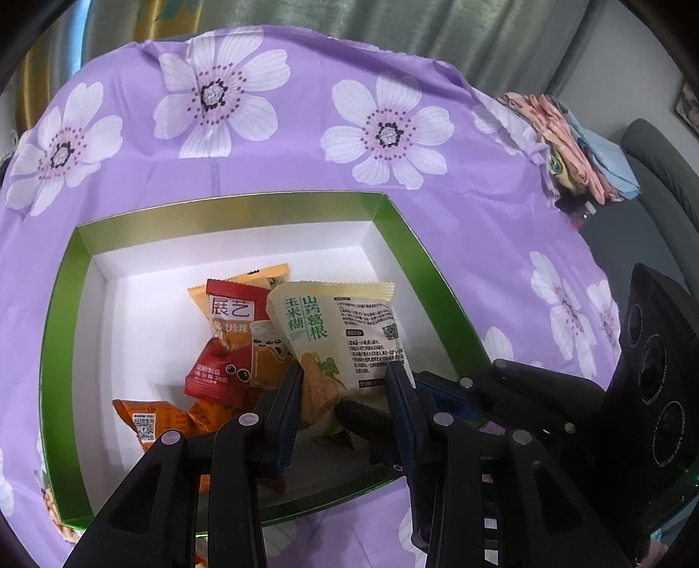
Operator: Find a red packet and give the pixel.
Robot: x=218, y=349
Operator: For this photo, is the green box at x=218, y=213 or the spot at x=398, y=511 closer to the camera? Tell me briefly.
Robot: It looks like the spot at x=398, y=511 is nearer.
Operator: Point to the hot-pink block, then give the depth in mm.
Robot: I can't see the hot-pink block here.
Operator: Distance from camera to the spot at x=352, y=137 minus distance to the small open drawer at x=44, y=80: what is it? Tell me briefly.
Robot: I can't spot any small open drawer.
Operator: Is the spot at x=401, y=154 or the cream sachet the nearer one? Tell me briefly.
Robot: The cream sachet sits closer.
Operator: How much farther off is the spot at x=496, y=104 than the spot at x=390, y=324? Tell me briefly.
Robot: The spot at x=496, y=104 is farther by 246 mm.
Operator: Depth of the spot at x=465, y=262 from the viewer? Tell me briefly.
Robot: Roughly 311 mm from the viewpoint.
